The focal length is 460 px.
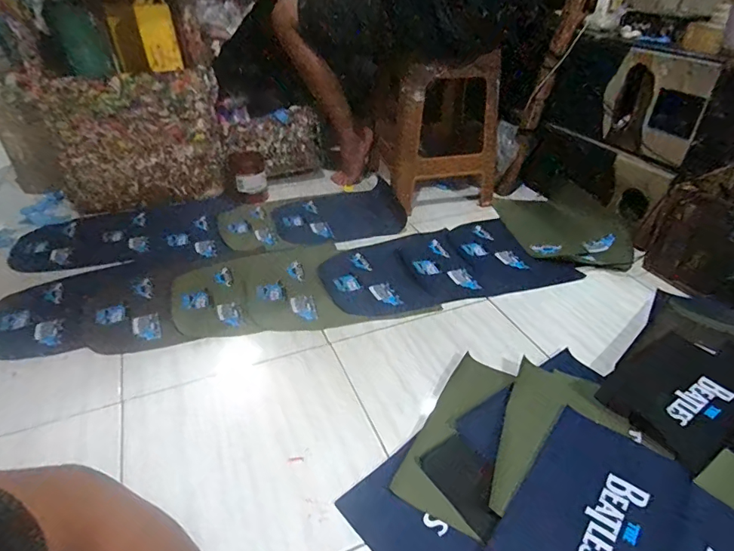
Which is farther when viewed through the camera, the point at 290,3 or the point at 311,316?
the point at 290,3

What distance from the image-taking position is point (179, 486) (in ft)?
2.31

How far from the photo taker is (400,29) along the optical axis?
1.47 metres

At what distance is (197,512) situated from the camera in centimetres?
66.9

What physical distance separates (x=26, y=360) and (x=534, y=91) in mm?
1554

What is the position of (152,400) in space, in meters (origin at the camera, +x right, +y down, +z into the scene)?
(-0.406, 0.237, 0.864)

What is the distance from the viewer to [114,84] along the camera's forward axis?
130.9 centimetres

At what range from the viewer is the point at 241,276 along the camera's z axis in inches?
47.07

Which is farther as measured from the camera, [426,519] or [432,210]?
[432,210]

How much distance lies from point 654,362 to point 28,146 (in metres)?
1.84

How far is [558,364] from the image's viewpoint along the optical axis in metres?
0.92

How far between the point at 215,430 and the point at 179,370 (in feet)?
0.62

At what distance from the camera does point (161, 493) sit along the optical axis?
695mm

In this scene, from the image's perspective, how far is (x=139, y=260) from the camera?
126.2 centimetres

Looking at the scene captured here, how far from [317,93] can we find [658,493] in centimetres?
145.1

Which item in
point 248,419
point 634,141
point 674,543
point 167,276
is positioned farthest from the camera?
point 634,141

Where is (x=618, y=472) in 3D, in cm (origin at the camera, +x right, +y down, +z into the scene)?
(40.5, 31.7, 73.3)

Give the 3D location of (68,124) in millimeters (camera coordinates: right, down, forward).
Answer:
(-881, -446, 1343)

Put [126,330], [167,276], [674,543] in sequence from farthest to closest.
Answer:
[167,276], [126,330], [674,543]

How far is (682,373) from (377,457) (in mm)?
649

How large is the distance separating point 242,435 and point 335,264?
1.854 feet

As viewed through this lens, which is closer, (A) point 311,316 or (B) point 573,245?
(A) point 311,316

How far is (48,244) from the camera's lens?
4.437 ft
